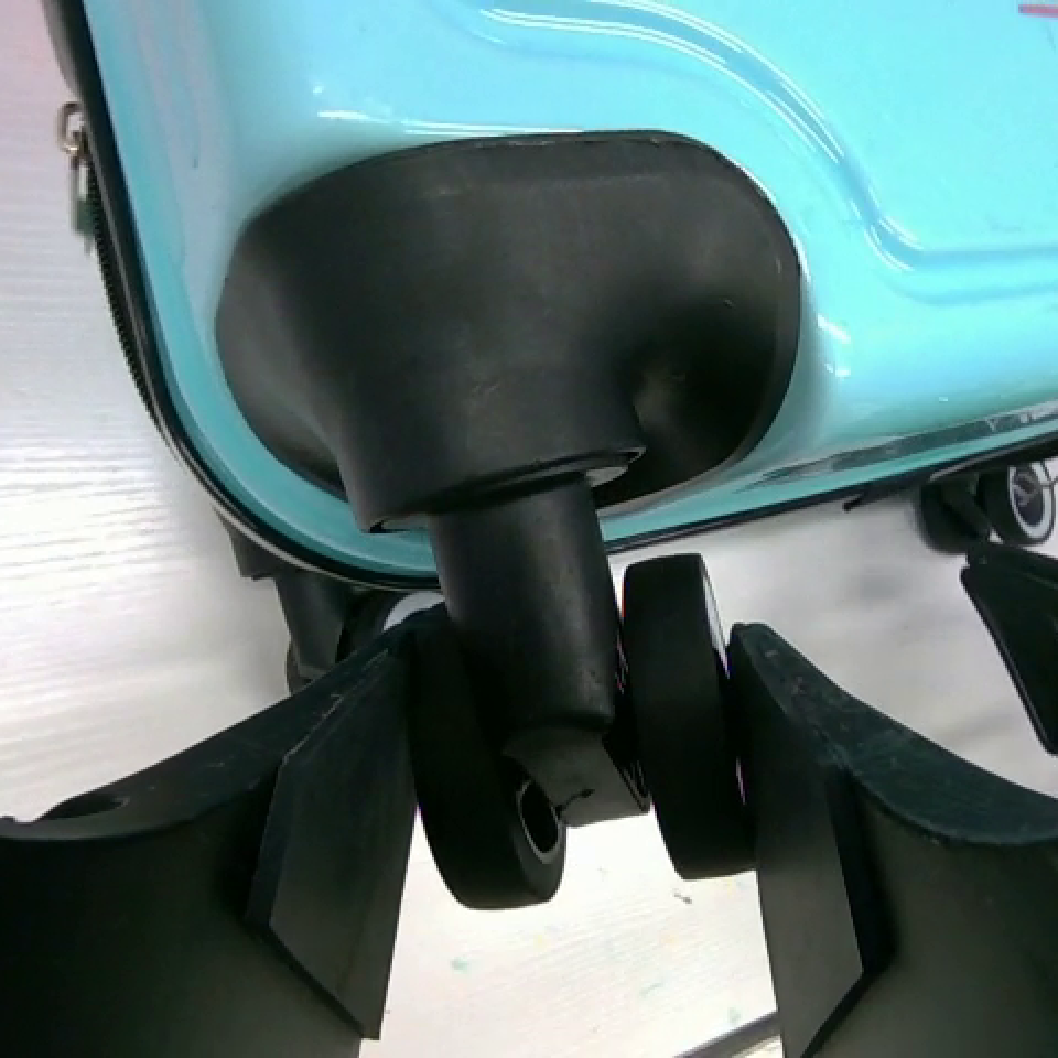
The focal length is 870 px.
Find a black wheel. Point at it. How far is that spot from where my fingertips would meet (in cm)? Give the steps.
Where the fingertips would meet: pixel (585, 635), depth ~ 14.9 cm
Black wheel: pixel (673, 649), depth ~ 12.7 cm
Forward = object depth - fingertip depth = 12.7 - 14.9 = -2.2 cm
Right of the fingertips ~ 1.4 cm
Down from the fingertips ~ 0.0 cm
Straight-line distance = sqrt(forward**2 + right**2 + down**2) = sqrt((-2.2)**2 + 1.4**2 + 0.0**2) = 2.6 cm
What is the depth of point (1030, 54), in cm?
15.8
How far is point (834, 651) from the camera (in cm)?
44.8
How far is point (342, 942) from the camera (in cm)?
9.8
